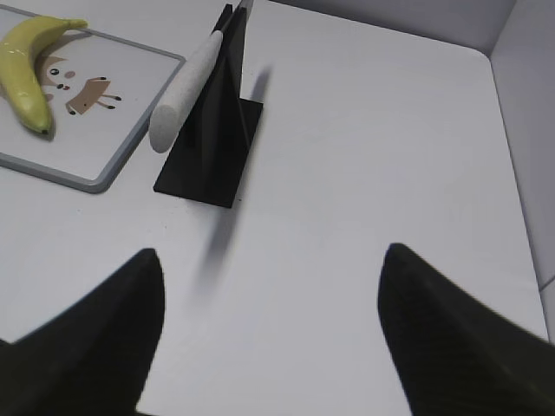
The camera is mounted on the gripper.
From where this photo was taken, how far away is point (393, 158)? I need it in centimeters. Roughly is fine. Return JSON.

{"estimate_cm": 49}

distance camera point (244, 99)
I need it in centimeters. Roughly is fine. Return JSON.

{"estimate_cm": 51}

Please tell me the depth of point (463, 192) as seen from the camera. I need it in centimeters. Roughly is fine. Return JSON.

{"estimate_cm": 48}

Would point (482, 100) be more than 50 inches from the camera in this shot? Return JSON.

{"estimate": false}

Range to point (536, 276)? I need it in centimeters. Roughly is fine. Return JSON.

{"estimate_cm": 43}

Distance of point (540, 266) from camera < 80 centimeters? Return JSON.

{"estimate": true}

